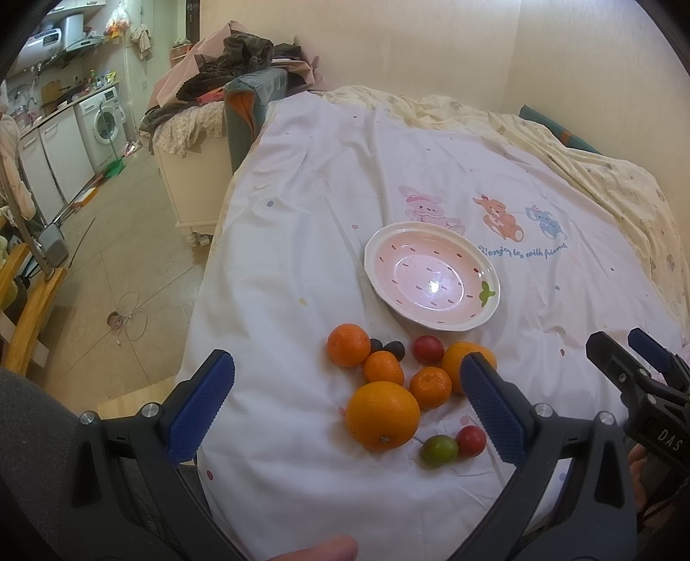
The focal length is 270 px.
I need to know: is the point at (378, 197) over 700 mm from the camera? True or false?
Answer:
false
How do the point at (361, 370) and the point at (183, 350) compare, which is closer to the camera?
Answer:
the point at (361, 370)
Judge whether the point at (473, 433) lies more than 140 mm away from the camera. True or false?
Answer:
true
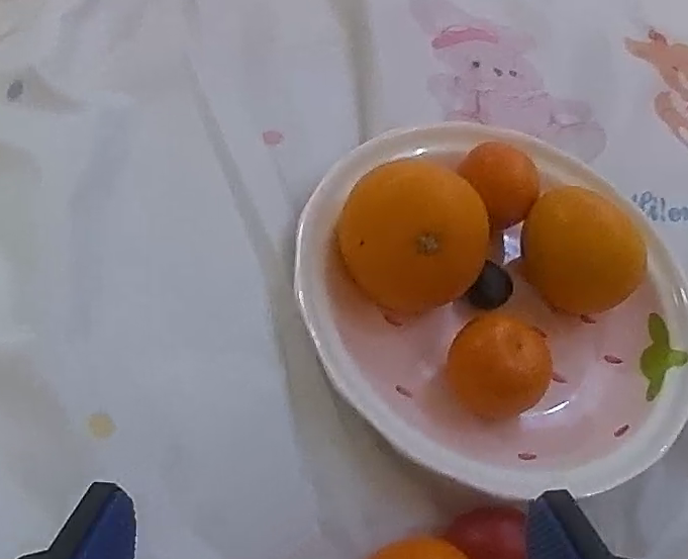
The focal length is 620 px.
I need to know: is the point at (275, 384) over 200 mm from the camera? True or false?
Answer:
true
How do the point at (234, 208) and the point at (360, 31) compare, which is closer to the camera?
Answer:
the point at (234, 208)
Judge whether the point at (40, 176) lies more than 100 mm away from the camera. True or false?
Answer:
true
